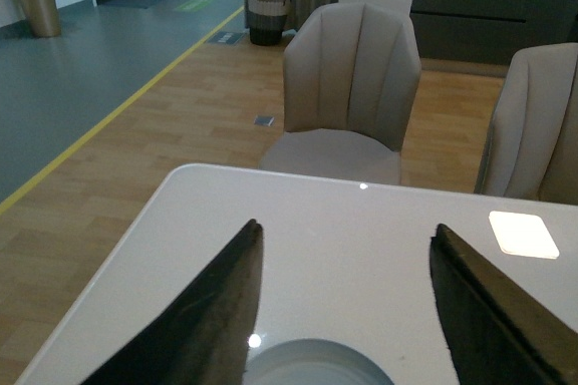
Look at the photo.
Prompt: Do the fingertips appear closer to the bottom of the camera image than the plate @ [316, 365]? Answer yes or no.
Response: no

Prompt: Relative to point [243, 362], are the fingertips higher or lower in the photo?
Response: higher

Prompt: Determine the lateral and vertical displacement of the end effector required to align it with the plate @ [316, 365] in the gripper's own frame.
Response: left 0.1 cm; down 36.1 cm

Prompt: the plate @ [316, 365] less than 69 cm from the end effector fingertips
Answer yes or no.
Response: yes

